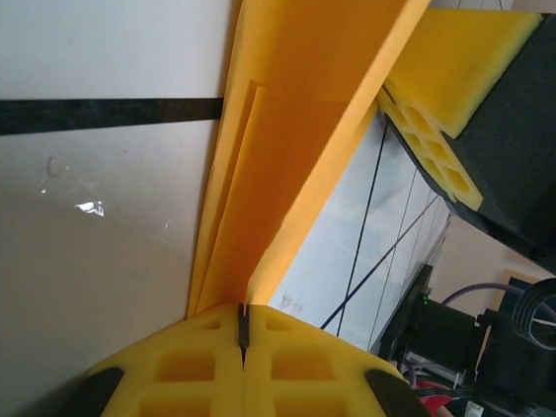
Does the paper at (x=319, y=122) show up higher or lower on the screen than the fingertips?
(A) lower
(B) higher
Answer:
B
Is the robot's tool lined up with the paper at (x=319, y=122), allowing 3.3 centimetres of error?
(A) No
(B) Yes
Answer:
A
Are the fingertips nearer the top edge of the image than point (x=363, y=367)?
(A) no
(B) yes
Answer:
B
